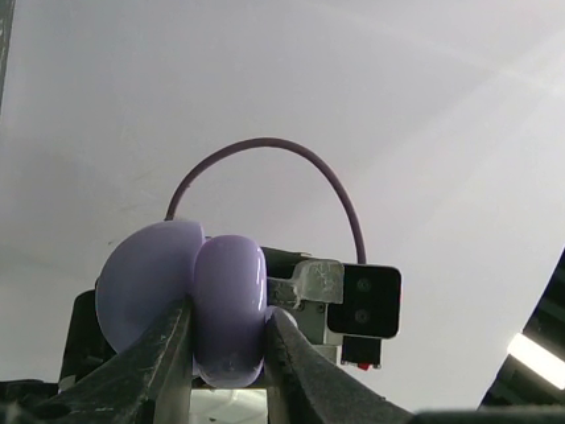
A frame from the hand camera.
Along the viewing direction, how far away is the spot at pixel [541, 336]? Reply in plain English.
Relative to the camera, the spot at pixel [541, 336] sits at a depth of 96.5 inches.
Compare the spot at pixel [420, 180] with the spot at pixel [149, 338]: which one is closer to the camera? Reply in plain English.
Between the spot at pixel [420, 180] and the spot at pixel [149, 338], the one that comes first in depth is the spot at pixel [149, 338].
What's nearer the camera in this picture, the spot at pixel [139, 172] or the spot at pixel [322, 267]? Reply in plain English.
Depth-wise, of the spot at pixel [139, 172] and the spot at pixel [322, 267], the nearer is the spot at pixel [322, 267].
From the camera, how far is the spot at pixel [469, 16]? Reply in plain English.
From where the picture was taken, the spot at pixel [469, 16] is about 32.7 inches away.
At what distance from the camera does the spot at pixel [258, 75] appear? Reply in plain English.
Along the camera's viewing axis, the spot at pixel [258, 75] is 29.9 inches out.
